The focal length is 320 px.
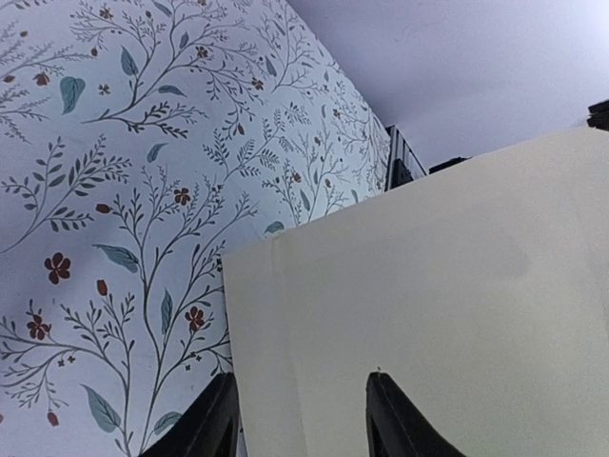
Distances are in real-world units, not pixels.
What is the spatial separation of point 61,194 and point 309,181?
0.251 meters

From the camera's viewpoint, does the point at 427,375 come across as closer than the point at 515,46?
Yes

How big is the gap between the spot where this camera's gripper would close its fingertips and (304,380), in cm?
9.3

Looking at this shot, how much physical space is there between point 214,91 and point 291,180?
0.118 meters

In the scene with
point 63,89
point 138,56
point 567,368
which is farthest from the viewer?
point 138,56

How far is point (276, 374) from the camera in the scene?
0.189 m

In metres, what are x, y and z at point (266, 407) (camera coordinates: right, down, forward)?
(-0.022, 0.118, 0.186)

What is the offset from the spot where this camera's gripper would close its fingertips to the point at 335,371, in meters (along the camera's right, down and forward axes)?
(0.018, 0.031, 0.074)

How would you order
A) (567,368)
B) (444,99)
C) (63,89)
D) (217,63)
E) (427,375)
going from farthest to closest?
(444,99), (217,63), (63,89), (427,375), (567,368)

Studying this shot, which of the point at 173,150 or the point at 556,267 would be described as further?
the point at 173,150

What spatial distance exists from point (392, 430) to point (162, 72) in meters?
0.288

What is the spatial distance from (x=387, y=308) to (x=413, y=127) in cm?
59.3

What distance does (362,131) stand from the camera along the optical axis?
0.517 metres

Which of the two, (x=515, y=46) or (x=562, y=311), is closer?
(x=562, y=311)

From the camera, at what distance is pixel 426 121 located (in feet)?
2.109

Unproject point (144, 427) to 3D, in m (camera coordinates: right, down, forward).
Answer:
(-0.094, 0.121, 0.151)

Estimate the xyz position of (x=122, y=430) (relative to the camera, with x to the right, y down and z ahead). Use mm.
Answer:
(-103, 119, 141)

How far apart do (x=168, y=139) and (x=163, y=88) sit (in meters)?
0.050

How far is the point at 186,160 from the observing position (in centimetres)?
23.9

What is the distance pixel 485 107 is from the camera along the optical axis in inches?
22.87

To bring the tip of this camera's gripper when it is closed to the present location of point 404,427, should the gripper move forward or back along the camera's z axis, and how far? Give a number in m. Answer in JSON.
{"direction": "back", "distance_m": 0.032}

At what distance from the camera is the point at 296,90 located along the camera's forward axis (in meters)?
0.396

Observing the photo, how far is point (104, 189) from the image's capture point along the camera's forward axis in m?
0.180

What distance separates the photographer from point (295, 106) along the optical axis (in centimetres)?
38.3

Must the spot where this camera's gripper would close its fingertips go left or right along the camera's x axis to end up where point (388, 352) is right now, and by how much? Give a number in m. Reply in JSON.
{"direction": "right", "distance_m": 0.044}

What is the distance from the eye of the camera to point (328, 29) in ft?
1.789

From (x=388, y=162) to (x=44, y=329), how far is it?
0.555 metres
